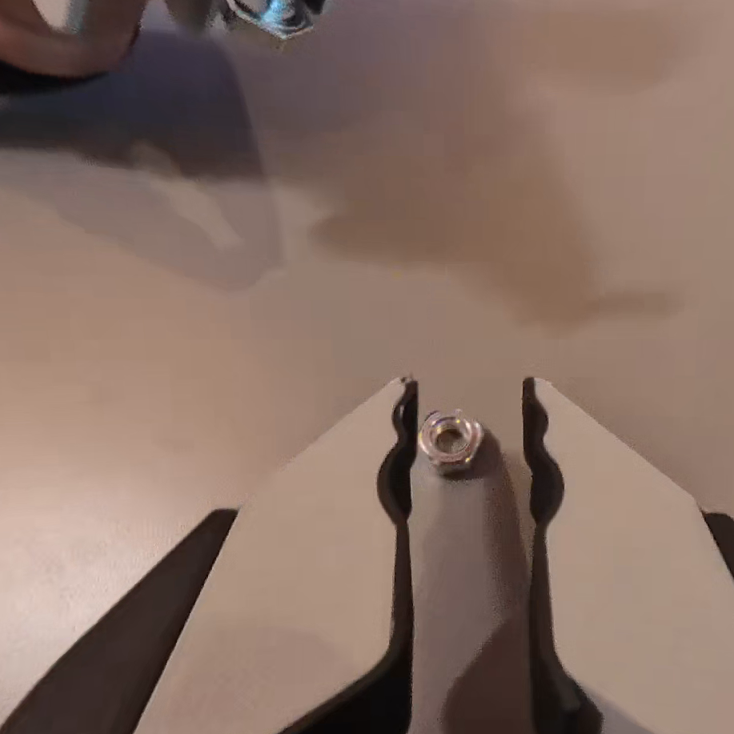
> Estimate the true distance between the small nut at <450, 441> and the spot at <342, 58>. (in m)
Roughly 0.167 m.
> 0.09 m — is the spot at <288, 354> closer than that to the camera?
No.
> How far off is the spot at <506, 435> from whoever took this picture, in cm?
Roughly 17.4 cm.
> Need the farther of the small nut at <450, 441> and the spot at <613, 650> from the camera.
The small nut at <450, 441>.
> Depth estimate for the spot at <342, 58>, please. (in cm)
Roughly 26.8 cm.
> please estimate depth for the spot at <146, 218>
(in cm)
Roughly 24.2 cm.
